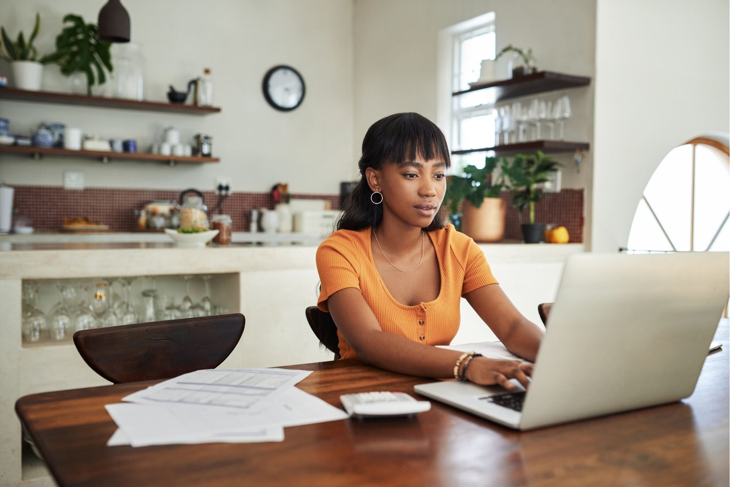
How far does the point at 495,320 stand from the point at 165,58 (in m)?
4.53

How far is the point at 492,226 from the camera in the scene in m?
3.58

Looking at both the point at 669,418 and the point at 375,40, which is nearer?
the point at 669,418

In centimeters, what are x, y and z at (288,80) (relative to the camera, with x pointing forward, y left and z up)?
(571, 70, 150)

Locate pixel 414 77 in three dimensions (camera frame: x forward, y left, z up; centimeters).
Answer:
(520, -42, 139)

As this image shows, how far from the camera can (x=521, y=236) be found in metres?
4.11

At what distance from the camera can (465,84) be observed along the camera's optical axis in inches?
196

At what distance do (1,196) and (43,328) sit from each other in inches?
96.6

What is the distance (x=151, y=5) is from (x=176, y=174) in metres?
1.40

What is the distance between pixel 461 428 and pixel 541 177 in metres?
2.86

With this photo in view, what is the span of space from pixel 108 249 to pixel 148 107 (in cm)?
287

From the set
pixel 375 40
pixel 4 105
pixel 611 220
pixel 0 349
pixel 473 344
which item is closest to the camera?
pixel 473 344

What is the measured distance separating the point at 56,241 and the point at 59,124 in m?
1.07

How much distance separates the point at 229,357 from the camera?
257 centimetres

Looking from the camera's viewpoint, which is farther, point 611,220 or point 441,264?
point 611,220

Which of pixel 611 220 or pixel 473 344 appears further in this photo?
pixel 611 220

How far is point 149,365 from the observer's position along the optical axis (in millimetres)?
1380

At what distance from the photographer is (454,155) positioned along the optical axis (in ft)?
15.3

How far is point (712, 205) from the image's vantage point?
4.05 meters

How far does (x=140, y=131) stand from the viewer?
16.8 feet

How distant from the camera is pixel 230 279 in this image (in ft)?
8.71

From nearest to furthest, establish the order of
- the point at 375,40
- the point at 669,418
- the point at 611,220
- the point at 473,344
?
the point at 669,418 < the point at 473,344 < the point at 611,220 < the point at 375,40

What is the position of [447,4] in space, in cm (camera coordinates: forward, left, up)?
(482, -64, 185)
